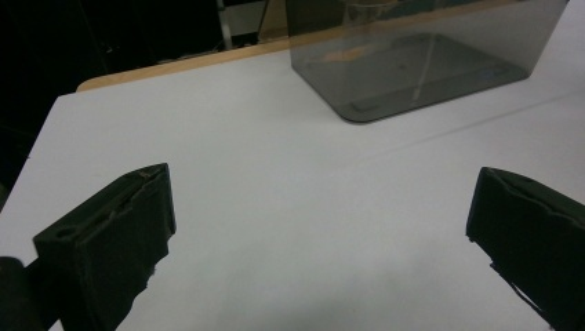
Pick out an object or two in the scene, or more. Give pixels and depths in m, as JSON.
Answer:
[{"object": "bin", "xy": [414, 69], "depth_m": 0.251}]

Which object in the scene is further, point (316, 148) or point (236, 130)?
point (236, 130)

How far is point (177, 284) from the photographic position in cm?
16.7

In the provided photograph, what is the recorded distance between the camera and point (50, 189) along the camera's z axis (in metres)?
0.234

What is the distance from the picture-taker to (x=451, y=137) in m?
0.249

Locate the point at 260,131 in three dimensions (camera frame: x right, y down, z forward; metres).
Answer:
(-0.030, -0.031, 0.273)

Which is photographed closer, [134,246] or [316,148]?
[134,246]

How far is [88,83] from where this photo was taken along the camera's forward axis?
429mm

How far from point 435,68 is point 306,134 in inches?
4.91

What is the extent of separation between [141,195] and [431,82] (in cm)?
26.4

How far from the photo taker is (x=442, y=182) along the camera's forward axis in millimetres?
211

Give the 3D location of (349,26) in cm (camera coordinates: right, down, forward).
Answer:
(4.2, -10.3, 22.2)

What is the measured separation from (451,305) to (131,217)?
15.3 cm

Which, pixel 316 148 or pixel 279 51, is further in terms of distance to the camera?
pixel 279 51

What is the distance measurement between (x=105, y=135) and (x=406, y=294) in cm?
28.8

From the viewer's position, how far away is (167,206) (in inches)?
3.29

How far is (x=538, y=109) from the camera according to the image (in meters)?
0.270

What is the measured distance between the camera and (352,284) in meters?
0.160
